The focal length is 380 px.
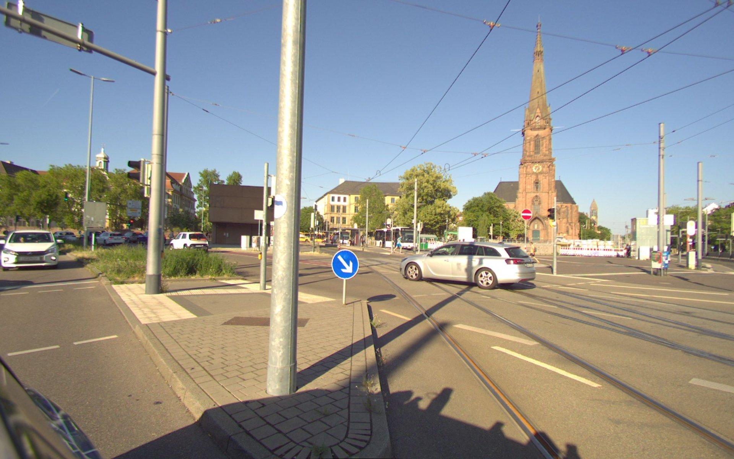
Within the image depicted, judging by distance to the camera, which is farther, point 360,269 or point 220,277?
point 360,269

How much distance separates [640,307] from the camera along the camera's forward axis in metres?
9.26

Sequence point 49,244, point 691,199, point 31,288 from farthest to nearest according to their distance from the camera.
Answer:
point 691,199, point 49,244, point 31,288

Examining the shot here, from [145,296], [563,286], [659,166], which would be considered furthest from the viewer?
[659,166]

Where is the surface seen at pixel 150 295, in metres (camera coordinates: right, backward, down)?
(-4.95, -8.96, 1.55)

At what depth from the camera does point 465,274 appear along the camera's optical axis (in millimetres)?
12304

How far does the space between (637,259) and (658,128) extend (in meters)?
24.5

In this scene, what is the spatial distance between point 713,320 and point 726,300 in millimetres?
4482

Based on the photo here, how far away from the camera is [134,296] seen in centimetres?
892

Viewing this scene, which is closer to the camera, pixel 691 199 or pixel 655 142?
pixel 655 142

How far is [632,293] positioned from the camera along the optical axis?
39.2 ft

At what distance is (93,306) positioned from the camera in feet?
25.6

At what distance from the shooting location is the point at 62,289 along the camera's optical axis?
392 inches

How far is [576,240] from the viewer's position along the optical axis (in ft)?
226

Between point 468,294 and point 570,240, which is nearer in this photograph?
point 468,294

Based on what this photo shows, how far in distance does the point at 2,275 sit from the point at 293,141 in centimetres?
1506

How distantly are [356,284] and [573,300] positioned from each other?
6360mm

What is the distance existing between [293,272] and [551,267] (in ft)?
33.2

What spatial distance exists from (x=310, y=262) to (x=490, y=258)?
13.7m

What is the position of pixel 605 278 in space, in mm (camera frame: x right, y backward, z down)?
(11440, -17872, 2287)

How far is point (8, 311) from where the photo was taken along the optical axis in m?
7.13

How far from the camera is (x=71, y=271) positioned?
566 inches

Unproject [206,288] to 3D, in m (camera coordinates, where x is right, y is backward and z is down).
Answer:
(-4.36, -10.74, 1.65)
